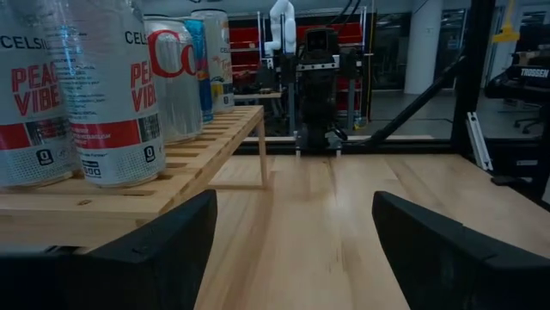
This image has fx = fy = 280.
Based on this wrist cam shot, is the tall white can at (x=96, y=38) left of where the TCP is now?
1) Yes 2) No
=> 1
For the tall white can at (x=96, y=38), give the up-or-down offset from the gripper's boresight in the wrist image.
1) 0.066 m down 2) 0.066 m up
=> 2
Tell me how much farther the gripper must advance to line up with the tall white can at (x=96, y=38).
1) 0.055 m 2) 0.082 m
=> 2
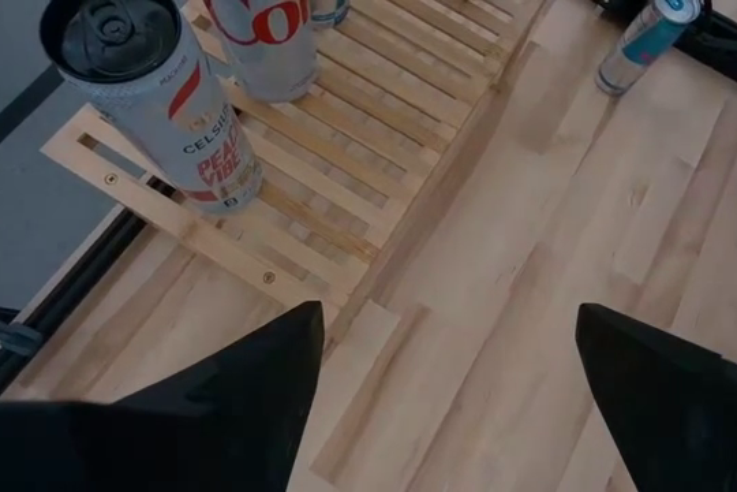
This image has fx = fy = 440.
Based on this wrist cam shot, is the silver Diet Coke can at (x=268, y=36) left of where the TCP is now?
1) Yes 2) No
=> 1
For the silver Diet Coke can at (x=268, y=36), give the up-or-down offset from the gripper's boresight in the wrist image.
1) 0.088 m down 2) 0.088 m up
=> 2
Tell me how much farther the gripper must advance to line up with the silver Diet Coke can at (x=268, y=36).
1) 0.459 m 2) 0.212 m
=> 2
